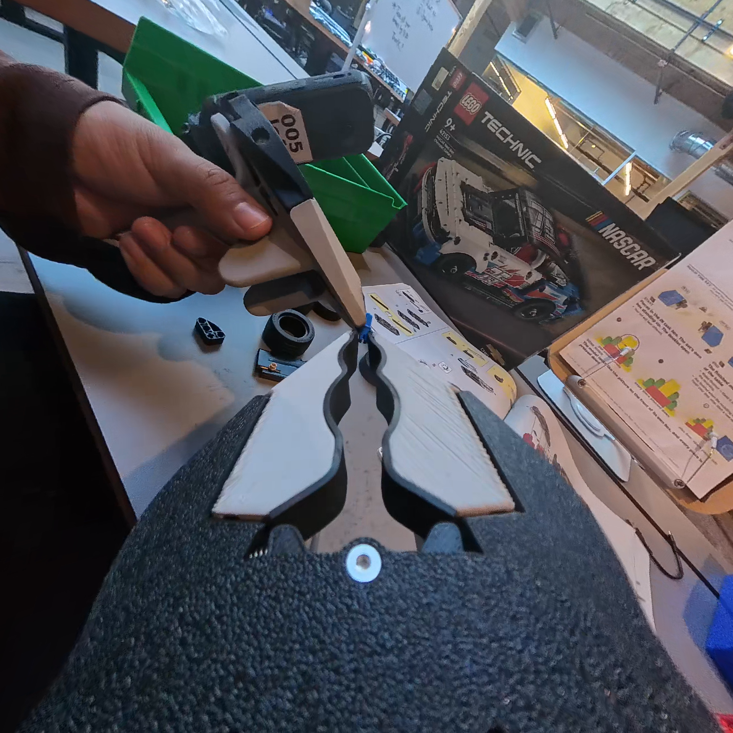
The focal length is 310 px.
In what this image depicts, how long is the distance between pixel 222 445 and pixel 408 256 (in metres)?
0.569

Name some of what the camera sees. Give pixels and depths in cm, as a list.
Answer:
- whiteboard (413, 35): 254.8 cm
- green bin (347, 198): 38.7 cm

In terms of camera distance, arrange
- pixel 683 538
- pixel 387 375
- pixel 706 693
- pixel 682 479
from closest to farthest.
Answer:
pixel 387 375 → pixel 706 693 → pixel 682 479 → pixel 683 538

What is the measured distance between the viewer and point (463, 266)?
52.2 cm

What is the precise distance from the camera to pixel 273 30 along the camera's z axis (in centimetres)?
270.2

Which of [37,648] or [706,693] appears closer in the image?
[37,648]

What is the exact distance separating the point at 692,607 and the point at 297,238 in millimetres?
650

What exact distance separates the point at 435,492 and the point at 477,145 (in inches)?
22.25

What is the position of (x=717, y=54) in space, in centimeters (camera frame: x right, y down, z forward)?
(449.4, -400.0, 394.1)

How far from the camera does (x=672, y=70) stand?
4.349m

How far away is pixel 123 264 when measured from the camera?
17.5cm

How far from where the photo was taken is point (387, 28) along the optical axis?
241.1 centimetres

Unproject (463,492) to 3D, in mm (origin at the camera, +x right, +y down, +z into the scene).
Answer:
(21, 28, 68)

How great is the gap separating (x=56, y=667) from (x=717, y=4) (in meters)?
7.271

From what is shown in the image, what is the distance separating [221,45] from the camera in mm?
559

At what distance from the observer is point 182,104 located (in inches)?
15.09

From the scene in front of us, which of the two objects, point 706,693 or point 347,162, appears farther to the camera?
point 347,162

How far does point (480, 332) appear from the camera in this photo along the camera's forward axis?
0.521 m
